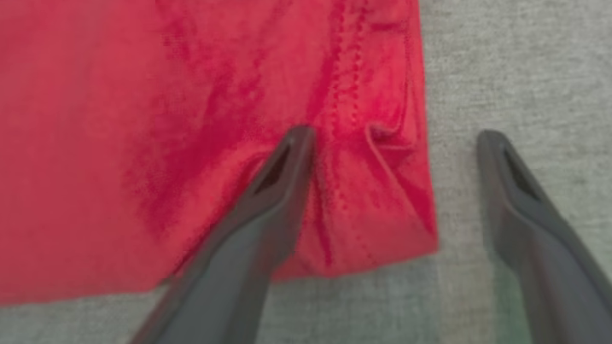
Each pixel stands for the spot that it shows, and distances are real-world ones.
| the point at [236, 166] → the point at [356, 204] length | 1.2 in |
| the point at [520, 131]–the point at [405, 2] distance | 1.7 in |
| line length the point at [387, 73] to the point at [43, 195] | 3.3 in |
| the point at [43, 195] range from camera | 4.3 in |
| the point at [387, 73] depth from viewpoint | 3.8 in |
